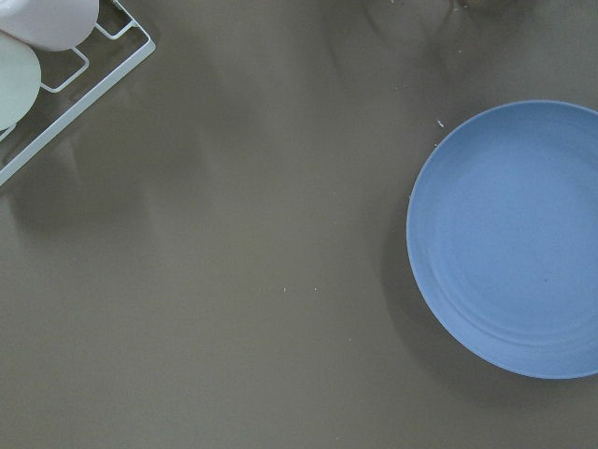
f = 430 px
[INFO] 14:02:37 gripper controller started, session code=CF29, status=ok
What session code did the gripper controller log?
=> CF29
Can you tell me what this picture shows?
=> A blue plate sits on a plain grey-brown surface, with part of a white wire rack holding pale rounded items in the top left corner.
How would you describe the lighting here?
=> Dim and soft, with faint shadows
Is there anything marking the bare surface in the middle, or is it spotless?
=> A few tiny pale specks
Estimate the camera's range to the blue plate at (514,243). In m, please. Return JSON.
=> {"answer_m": 0.374}
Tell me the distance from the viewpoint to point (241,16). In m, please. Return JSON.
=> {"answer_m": 0.411}
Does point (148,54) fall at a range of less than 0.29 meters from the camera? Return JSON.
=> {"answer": false}
